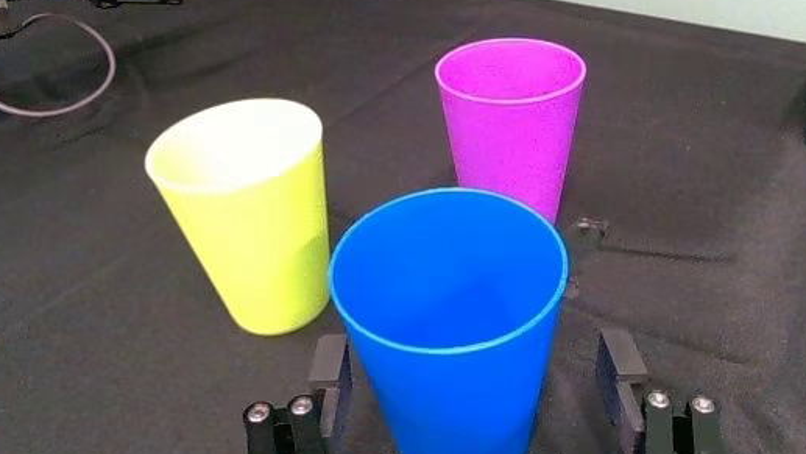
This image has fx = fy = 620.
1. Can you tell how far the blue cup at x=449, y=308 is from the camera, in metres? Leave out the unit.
0.215
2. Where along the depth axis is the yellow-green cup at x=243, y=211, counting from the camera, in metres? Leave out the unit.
0.205
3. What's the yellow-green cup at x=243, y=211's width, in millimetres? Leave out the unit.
54
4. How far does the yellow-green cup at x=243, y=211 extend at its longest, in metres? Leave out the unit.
0.094
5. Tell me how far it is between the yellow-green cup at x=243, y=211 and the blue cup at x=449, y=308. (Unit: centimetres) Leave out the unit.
7.8
